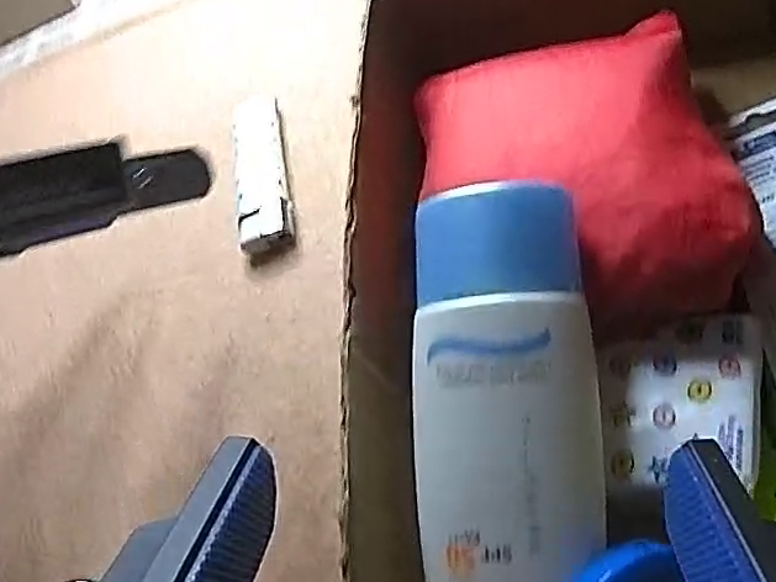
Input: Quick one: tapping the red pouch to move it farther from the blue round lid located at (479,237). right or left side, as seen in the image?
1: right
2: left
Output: 2: left
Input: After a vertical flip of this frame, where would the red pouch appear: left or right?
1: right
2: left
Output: 1: right
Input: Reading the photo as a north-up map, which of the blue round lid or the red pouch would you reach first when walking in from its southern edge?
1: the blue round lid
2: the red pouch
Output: 1: the blue round lid
